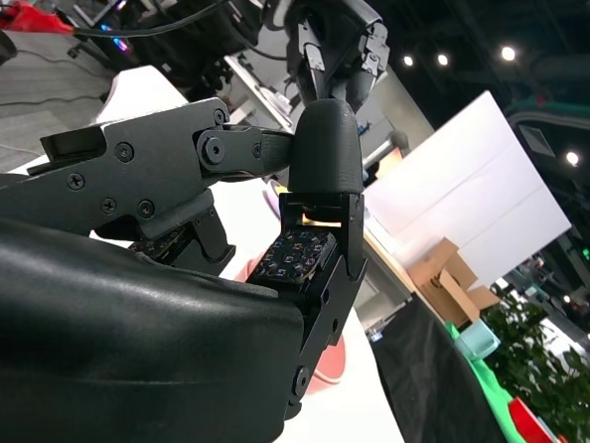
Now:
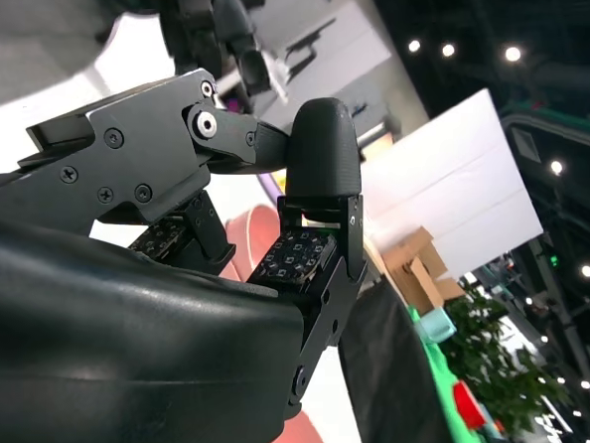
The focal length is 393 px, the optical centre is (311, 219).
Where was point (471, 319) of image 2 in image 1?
[509, 326]
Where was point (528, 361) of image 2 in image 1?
[578, 363]
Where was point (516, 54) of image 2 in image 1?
[512, 53]
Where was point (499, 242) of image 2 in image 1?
[526, 243]
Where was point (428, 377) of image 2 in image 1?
[480, 397]
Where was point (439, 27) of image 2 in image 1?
[430, 39]
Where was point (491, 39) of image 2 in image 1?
[484, 43]
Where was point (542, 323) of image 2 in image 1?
[585, 320]
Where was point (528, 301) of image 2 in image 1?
[566, 299]
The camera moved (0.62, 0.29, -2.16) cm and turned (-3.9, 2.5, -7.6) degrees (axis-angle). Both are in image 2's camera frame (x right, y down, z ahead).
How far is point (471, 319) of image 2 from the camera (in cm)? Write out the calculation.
Same point in image 1: (509, 326)
Lens distortion: small
With the camera's turn undone = (509, 326) rotated by (3.9, -2.5, 7.6) degrees = (471, 319)
Disparity in x = 471 - 471 = 0 px, too small to triangulate
Depth by eye ≈ 388.3 cm
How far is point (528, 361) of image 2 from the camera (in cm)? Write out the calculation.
Same point in image 1: (578, 363)
Lens distortion: small
With the camera's turn undone = (578, 363) rotated by (3.9, -2.5, 7.6) degrees = (529, 361)
Disparity in x = 529 - 528 = 1 px, too small to triangulate
Depth by eye ≈ 330.9 cm
